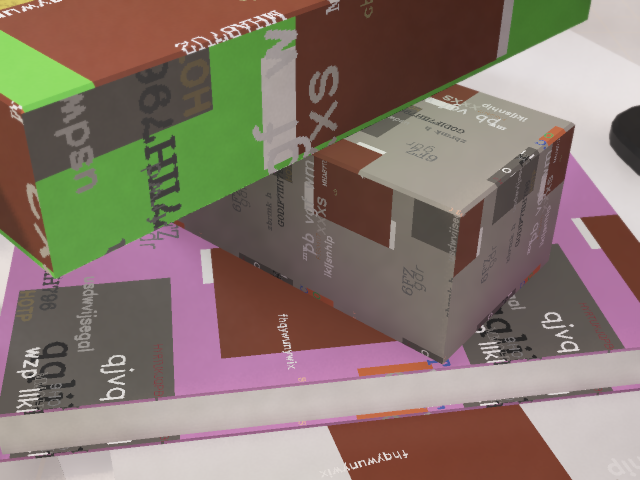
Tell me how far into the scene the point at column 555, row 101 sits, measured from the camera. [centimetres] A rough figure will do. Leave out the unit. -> 40
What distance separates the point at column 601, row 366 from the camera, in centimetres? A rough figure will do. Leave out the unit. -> 23
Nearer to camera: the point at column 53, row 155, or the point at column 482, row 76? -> point at column 53, row 155
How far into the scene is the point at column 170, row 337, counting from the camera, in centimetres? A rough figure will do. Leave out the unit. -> 23
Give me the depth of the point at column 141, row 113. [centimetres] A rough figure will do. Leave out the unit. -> 17
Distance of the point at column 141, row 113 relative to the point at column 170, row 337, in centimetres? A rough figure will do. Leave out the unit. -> 8
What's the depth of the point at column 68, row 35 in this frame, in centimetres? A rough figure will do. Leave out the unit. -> 18
